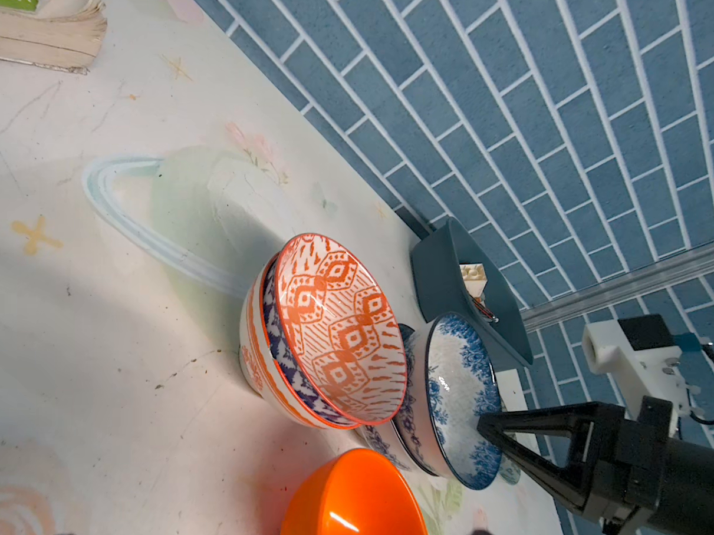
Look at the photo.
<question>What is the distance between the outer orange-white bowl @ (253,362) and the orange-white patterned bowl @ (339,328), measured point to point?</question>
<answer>Estimated: 0.094 metres.</answer>
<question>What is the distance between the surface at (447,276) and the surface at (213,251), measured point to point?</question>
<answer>Estimated: 0.369 metres.</answer>
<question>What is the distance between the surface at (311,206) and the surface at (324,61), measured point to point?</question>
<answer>Estimated: 0.185 metres.</answer>
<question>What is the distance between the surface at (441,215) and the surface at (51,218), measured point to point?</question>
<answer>Estimated: 0.633 metres.</answer>
